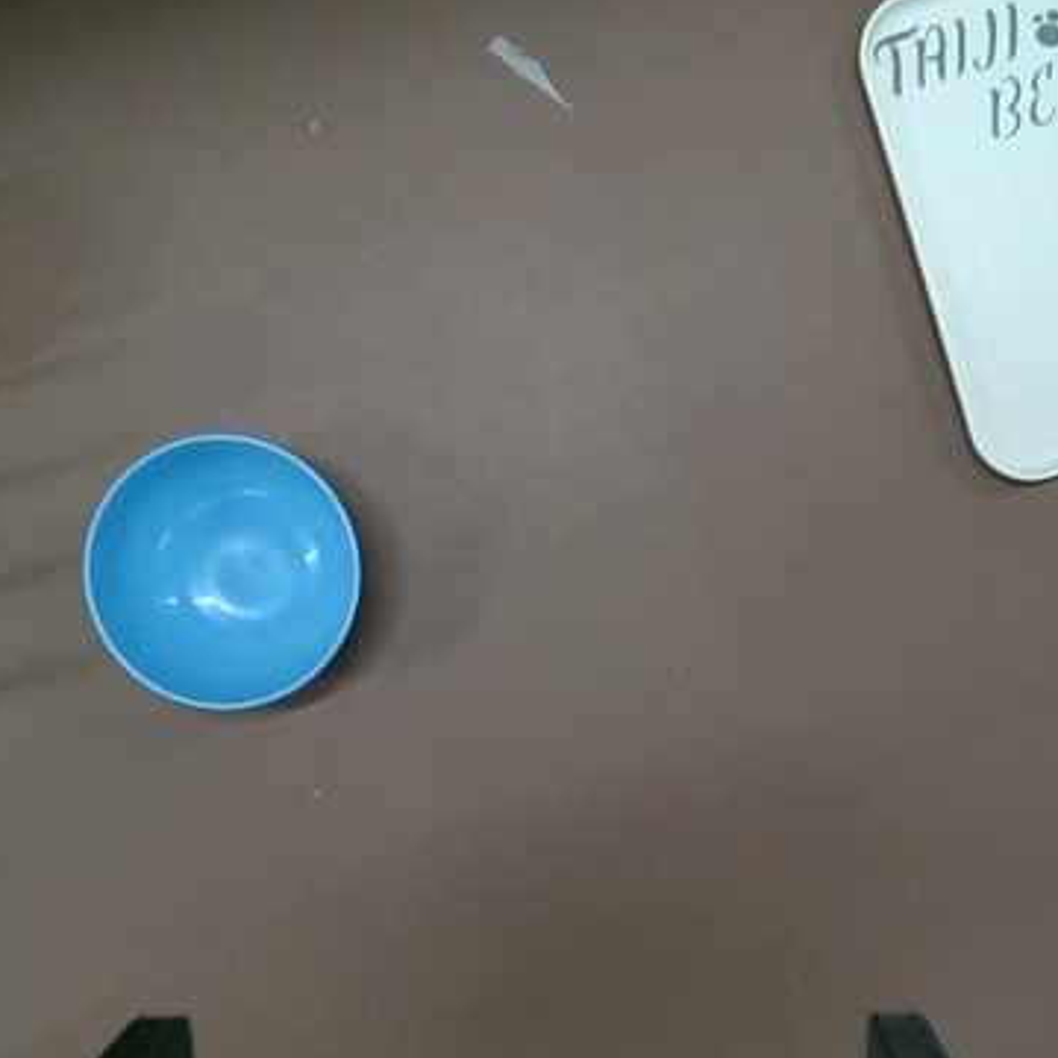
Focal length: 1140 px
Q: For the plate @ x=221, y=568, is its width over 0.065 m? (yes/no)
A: yes
